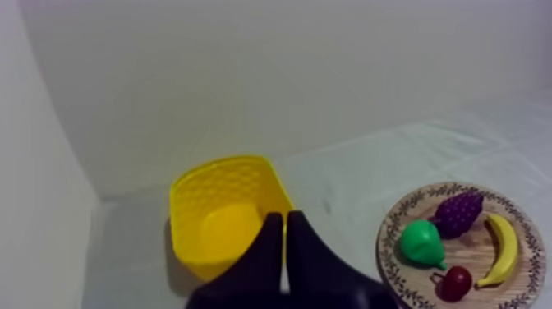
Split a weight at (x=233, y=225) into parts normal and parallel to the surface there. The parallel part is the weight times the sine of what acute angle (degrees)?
1 degree

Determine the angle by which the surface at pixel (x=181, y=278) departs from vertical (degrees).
90 degrees

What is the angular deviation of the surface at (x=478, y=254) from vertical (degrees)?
89 degrees

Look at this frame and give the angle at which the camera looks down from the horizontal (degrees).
35 degrees

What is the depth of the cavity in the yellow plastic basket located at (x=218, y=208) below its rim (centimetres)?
10.6 cm

